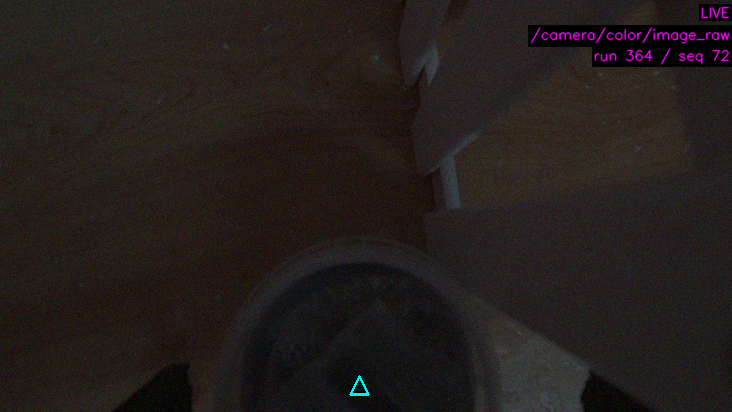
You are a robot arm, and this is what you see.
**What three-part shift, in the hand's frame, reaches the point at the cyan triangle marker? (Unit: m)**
0.006 m left, 0.002 m down, 0.001 m forward

